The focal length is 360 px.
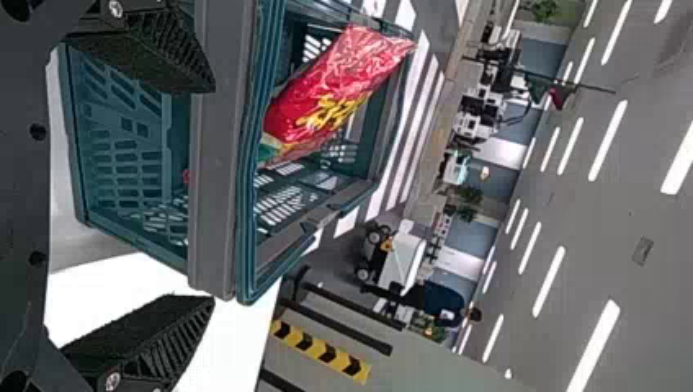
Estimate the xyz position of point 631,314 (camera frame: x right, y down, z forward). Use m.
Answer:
(2.575, 1.088, 3.172)

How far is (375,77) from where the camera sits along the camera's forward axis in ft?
1.186

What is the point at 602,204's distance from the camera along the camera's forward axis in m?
4.729

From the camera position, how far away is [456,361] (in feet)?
9.159

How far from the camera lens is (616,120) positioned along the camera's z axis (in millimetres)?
5235

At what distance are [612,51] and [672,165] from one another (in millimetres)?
4823

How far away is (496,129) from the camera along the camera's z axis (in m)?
9.787

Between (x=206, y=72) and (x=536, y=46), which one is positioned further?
(x=536, y=46)

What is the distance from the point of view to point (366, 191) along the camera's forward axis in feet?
1.457

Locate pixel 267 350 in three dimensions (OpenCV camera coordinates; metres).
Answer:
(-0.599, 1.180, 2.662)

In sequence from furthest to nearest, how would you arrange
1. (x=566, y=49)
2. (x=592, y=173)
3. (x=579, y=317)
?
(x=566, y=49) → (x=592, y=173) → (x=579, y=317)

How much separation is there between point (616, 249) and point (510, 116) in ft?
32.678

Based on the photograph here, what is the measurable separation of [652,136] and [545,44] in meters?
10.436

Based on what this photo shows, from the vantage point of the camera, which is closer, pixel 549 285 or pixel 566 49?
pixel 549 285

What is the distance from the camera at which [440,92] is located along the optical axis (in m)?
6.079

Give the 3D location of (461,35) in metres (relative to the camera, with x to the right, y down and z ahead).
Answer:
(1.904, -2.643, 5.839)

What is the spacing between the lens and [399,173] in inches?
204.19

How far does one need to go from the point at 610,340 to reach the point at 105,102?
4.362 m

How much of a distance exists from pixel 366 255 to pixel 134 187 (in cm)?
485.0

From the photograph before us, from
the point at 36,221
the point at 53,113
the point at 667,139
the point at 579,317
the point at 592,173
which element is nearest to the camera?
the point at 36,221

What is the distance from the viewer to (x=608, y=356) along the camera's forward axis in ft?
10.816

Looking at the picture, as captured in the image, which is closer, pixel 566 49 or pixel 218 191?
pixel 218 191

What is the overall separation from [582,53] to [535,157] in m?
3.277
